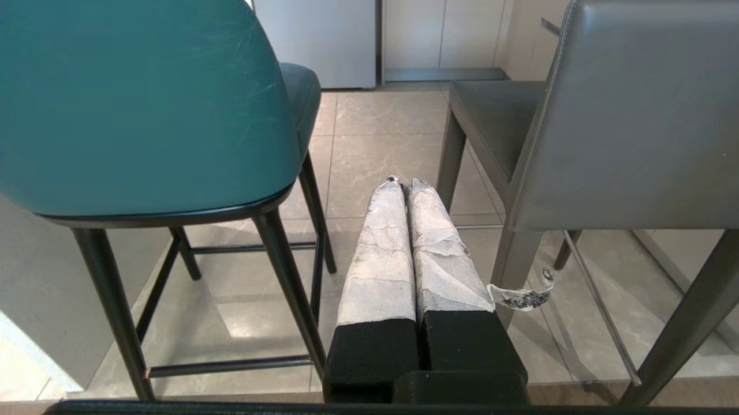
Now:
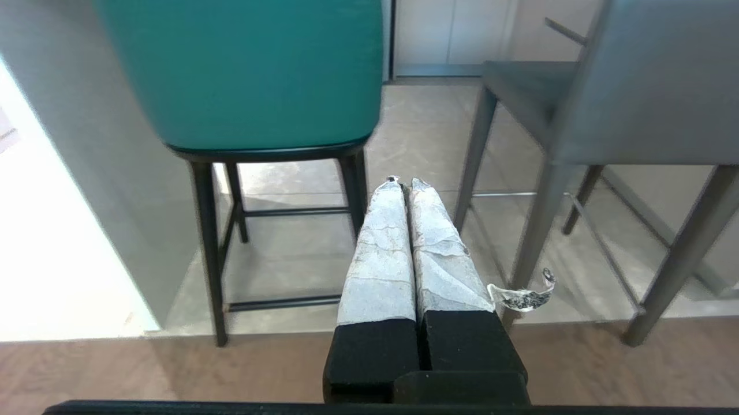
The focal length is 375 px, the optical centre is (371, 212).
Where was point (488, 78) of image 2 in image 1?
[454, 103]
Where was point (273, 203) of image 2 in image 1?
[234, 231]
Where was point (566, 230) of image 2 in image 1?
[556, 264]
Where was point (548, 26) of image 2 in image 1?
[545, 28]
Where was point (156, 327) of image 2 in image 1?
[77, 388]
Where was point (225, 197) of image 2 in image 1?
hidden
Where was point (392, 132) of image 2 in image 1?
[373, 146]
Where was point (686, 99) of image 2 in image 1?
[687, 154]
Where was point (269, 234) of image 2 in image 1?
[224, 268]
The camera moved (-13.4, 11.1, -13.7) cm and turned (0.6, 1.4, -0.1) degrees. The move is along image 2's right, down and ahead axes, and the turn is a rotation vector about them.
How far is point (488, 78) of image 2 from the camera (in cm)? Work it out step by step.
Match in image 1: (454, 103)
Lens distortion: small
With the camera's turn undone = (454, 103) rotated by (-0.6, -1.4, 0.1) degrees = (444, 108)
Disparity in x = 444 - 488 = -44 px
Pixels from centre = 444 - 371 = 73 px
Depth = (focal length * move right - pixels from centre * move ahead) / disparity = (375 * (-13.4) - 73 * (-13.7)) / (-44) = (-5025 - (-1000.1)) / (-44) = -4024.9 / (-44) = 91.5 cm
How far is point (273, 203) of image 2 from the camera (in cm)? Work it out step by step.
Match in image 1: (234, 231)
Lens distortion: small
With the camera's turn undone = (234, 231) rotated by (-0.6, -1.4, 0.1) degrees = (223, 235)
Disparity in x = 223 - 273 = -50 px
Pixels from centre = 223 - 371 = -148 px
Depth = (focal length * move right - pixels from centre * move ahead) / disparity = (375 * (-13.4) - (-148) * (-13.7)) / (-50) = (-5025 - 2027.6) / (-50) = -7052.6 / (-50) = 141.1 cm
